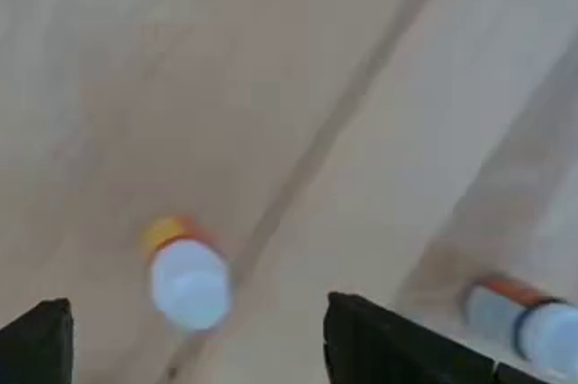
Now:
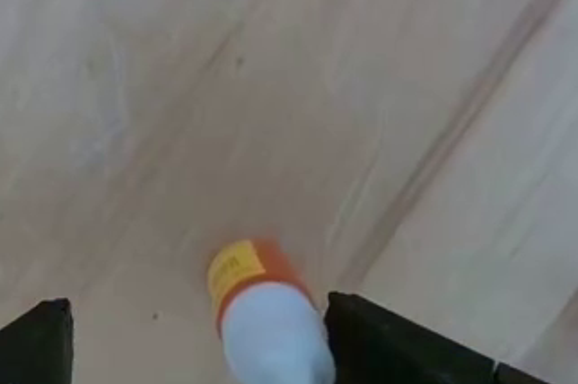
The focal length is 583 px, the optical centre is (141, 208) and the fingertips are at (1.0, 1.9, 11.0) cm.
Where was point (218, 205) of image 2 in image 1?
[149, 189]
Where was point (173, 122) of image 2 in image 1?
[116, 123]
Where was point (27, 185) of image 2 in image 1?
out of view
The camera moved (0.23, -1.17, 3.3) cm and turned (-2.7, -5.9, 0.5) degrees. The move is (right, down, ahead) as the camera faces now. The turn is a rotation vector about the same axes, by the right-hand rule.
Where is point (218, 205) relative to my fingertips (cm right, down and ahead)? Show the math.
Same point in image 1: (149, 189)
Lens distortion: small
Without the rotation = (149, 189) rotated by (2.7, 5.9, -0.5) degrees = (209, 161)
Shift in y = 161 − 205 = -44 px
Pixels from centre = 161 − 208 = -47 px
Depth = (focal length × move down − pixels from centre × move ahead) ÷ shift = (583 × (-1.17) − (-47) × 3.3) ÷ (-44) = (-682.11 − (-155.1)) ÷ (-44) = -527.01 ÷ (-44) = 12.0 cm
Right of the camera = (x − centre x) × depth ÷ focal length = (218 − 141) × 12.0 ÷ 583 = 1.6 cm
Down from the camera = (y − centre y) × depth ÷ focal length = (205 − 208) × 12.0 ÷ 583 = -0.1 cm
From the fingertips = (right, down, depth) − fingertips = (1.6, -0.1, 12.0) − (1.0, 1.9, 11.0) = (0.6, -2.0, 1.0) cm
Between the fingers? no
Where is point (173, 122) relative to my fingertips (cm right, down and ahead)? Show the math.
Same point in image 1: (116, 123)
Lens distortion: small
Without the rotation = (116, 123) rotated by (2.7, 5.9, -0.5) degrees = (175, 95)
Shift in y = 95 − 122 = -27 px
Pixels from centre = 95 − 208 = -113 px
Depth = (focal length × move down − pixels from centre × move ahead) ÷ shift = (583 × (-1.17) − (-113) × 3.3) ÷ (-27) = (-682.11 − (-372.9)) ÷ (-27) = -309.21 ÷ (-27) = 11.5 cm
Right of the camera = (x − centre x) × depth ÷ focal length = (173 − 141) × 11.5 ÷ 583 = 0.6 cm
Down from the camera = (y − centre y) × depth ÷ focal length = (122 − 208) × 11.5 ÷ 583 = -1.7 cm
From the fingertips = (right, down, depth) − fingertips = (0.6, -1.7, 11.5) − (1.0, 1.9, 11.0) = (-0.4, -3.6, 0.5) cm
Between the fingers? no
